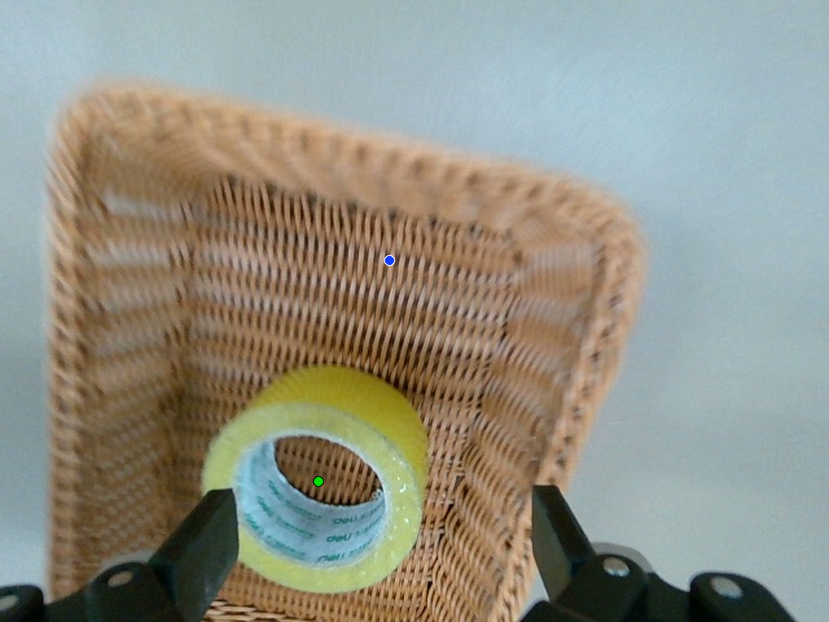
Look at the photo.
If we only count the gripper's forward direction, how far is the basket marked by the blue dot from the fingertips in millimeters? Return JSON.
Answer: {"result_mm": 103}
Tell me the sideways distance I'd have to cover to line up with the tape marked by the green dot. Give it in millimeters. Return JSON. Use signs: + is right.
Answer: {"right_mm": -48}
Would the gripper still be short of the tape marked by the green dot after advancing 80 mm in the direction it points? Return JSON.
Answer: {"result": true}
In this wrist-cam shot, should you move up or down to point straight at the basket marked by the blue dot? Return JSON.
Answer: {"result": "up"}
